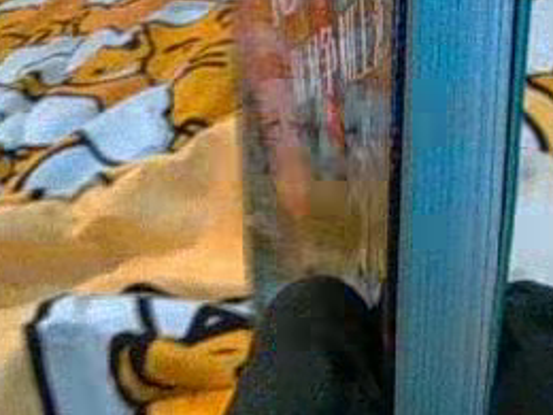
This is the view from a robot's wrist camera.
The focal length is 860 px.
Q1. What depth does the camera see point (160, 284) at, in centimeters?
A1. 40.9 centimeters

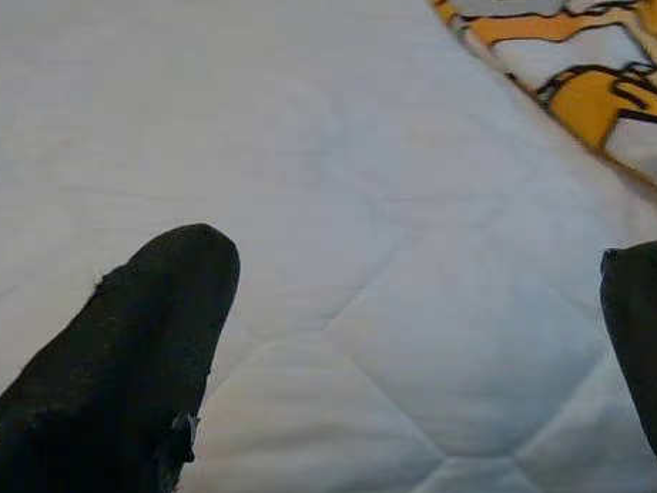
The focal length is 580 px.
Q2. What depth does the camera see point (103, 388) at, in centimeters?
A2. 6.3 centimeters

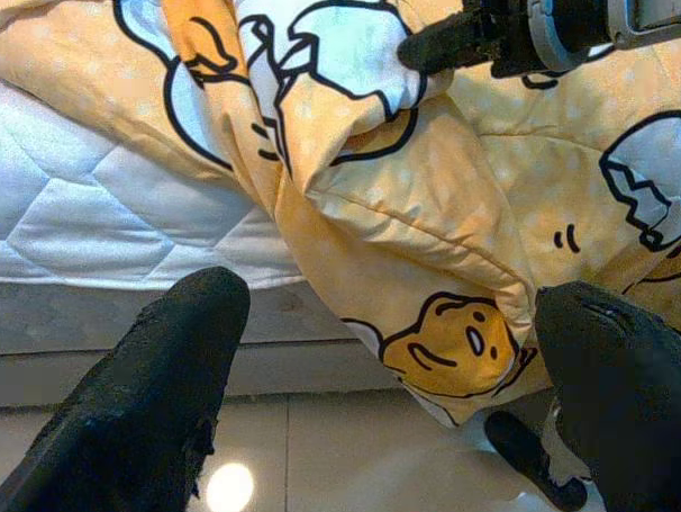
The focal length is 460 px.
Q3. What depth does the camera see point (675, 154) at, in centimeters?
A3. 36.1 centimeters

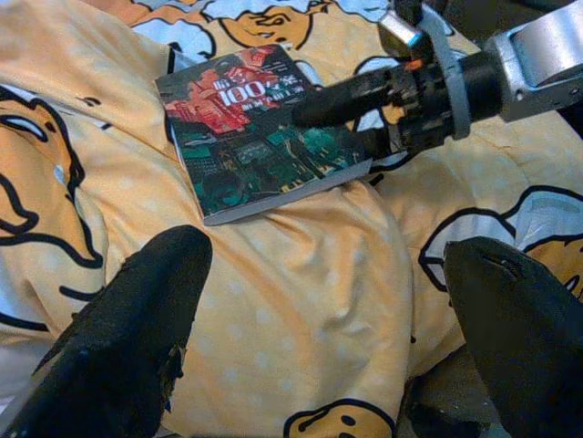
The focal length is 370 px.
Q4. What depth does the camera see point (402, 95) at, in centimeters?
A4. 25.0 centimeters

